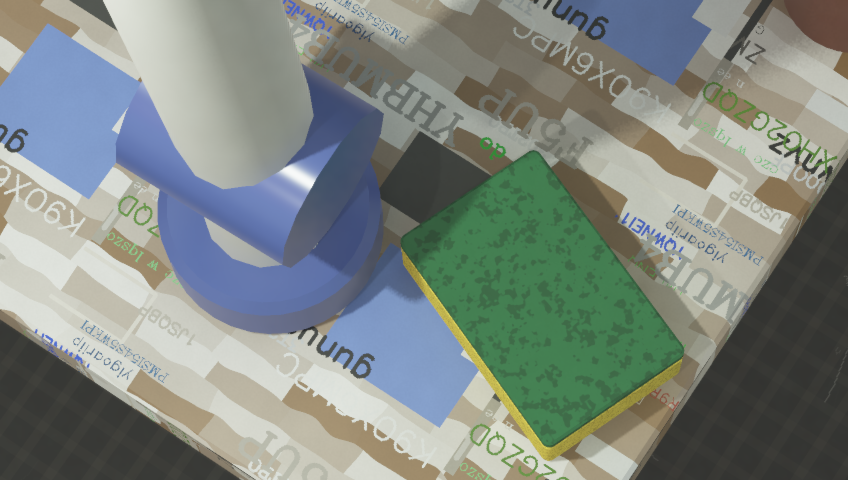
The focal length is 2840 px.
Estimate the distance from the camera to the sponge @ <541, 305>. Report lengths in inches. 41.2
Which object lies further away from the lens, the spot at <590, 369> or the spot at <182, 106>? spot at <590, 369>
Compute the depth of the spot at <364, 209> in camera coordinates. Report lengths in inches. 41.4
How far is the spot at <810, 120> from where the picture was taken (inches)? 43.1
Find the difference in distance from the camera, the spot at <598, 135> versus the spot at <245, 94>. Report lengths in inches. 9.3
